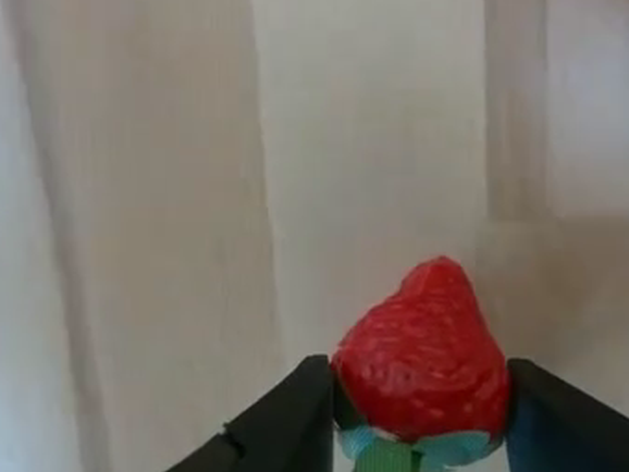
the spot at pixel column 611, row 221 depth value - 112 mm
Euclidean distance the strawberry at pixel column 420, row 371 to the spot at pixel column 250, row 463 - 40 mm
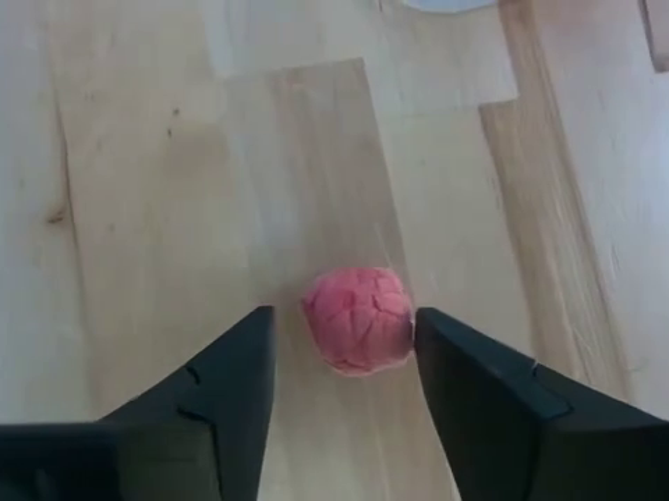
the pink berry at pixel column 357, row 320 depth value - 113 mm
Euclidean distance the pink berry at pixel column 357, row 320 to the spot at pixel column 563, row 116 - 88 mm
